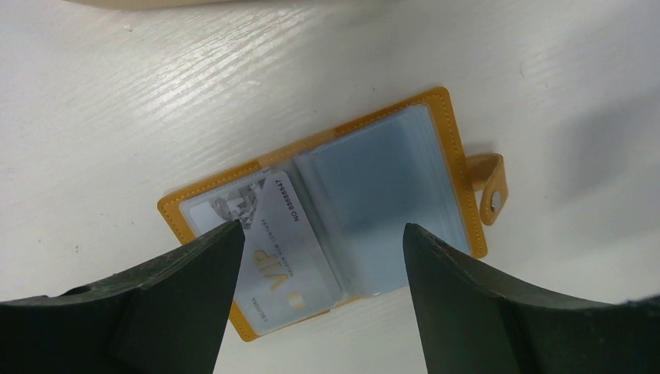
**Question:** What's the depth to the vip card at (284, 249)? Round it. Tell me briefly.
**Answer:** Roughly 18 cm from the viewpoint.

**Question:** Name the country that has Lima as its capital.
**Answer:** Lima is the capital of Peru.

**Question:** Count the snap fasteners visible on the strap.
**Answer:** One snap fastener.

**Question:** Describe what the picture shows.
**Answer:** An open card holder with a tan edge and clear pockets lies on a pale surface, with a VIP card in its left pocket and two dark gripper fingers reaching in from the bottom.

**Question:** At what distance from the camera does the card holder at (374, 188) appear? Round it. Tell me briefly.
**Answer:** Estimated at 17 cm.

